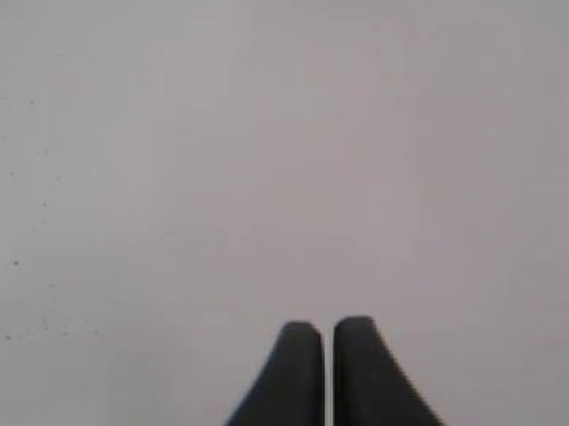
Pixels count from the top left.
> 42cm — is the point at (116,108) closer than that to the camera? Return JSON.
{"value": false}
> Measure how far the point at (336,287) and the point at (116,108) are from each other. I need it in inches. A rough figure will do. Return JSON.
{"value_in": 10}
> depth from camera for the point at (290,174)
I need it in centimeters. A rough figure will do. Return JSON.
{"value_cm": 67}
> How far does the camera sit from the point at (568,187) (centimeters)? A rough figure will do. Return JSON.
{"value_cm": 62}
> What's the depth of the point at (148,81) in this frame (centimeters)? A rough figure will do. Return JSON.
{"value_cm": 69}
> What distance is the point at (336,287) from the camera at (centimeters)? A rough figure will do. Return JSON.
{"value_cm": 67}
